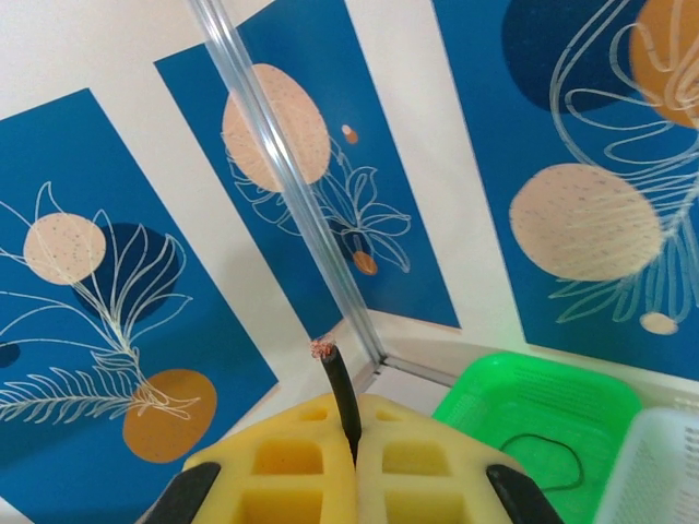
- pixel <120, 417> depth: 68.3 centimeters
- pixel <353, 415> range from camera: 8.0 centimeters
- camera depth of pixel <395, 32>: 53.4 centimeters
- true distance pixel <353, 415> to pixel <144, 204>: 69.8 centimeters
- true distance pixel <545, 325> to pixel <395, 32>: 47.2 centimeters
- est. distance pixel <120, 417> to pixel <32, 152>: 41.9 centimeters
